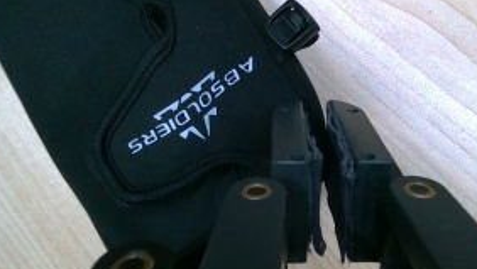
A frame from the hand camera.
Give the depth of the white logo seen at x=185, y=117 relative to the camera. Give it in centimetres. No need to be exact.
Roughly 11cm.

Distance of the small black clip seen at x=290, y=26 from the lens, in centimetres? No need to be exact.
Roughly 11cm.

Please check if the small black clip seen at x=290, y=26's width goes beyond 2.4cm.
No.

